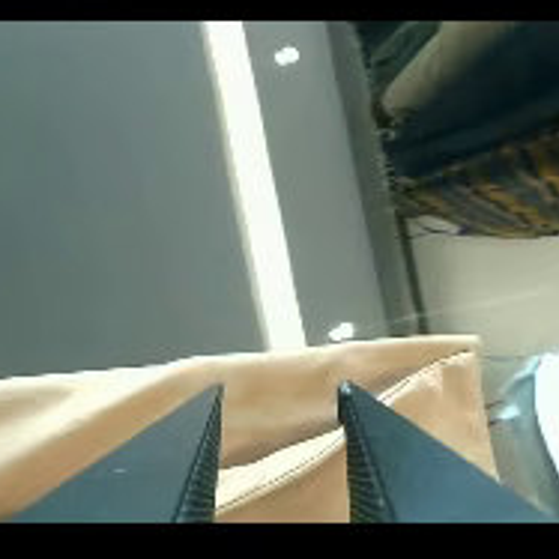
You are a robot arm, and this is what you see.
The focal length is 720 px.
**Work out whether the surface at (491, 258) or the surface at (419, 141) is the more distant one. Reply in plain English.**
The surface at (491, 258) sits farther back.

**which is nearer, the surface at (497, 79) or the surface at (88, 419)
Reply in plain English.**
Closer: the surface at (88, 419)

**Which is the far one, the surface at (306, 387) or the surface at (530, 168)? Reply in plain English.**
The surface at (530, 168) lies farther out.

**what is distance of the surface at (258, 464) to the camera
Reply in plain English.**
Depth: 15.5 inches.

**Measure the surface at (88, 419) to the surface at (258, 464), straight line. Reply in plain English.**
It comes to 3.8 inches.

